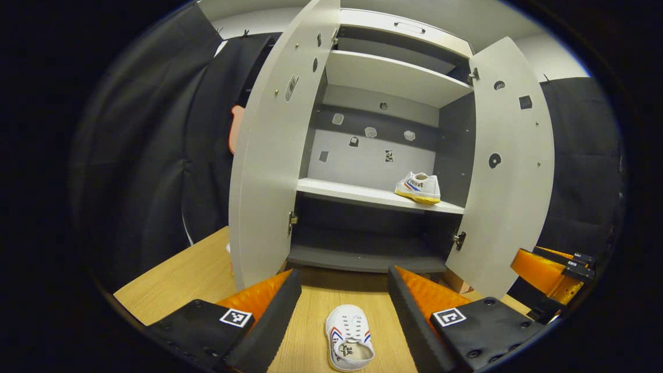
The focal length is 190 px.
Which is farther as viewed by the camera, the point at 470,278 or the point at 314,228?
the point at 314,228

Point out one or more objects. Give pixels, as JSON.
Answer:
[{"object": "small white canvas shoe", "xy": [348, 345]}, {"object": "pale wooden counter", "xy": [175, 276]}]

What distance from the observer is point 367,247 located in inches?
21.32

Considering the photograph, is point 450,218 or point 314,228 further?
point 314,228

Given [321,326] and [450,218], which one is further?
[450,218]

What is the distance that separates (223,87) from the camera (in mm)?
796

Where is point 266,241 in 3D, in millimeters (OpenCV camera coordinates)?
(-99, 94, 261)

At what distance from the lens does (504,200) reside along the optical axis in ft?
0.870

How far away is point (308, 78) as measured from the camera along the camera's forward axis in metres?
0.301

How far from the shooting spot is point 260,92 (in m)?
0.158

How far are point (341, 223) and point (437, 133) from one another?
1.754ft

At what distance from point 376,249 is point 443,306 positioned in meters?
0.484

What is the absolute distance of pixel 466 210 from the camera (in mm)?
392

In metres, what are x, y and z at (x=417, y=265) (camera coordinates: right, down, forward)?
(0.226, 0.241, 0.417)

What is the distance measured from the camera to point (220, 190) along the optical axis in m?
0.877

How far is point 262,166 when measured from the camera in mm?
209

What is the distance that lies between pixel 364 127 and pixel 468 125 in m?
0.354

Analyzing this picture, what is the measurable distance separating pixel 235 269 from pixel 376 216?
554mm
